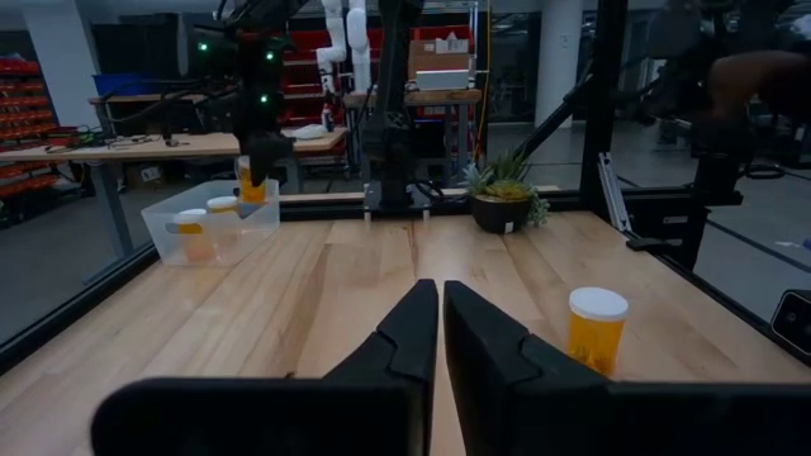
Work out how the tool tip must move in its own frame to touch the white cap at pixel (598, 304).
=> Right: 0.146 m, down: 0.117 m, forward: 0.200 m.
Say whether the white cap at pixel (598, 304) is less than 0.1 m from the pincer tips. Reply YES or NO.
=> NO.
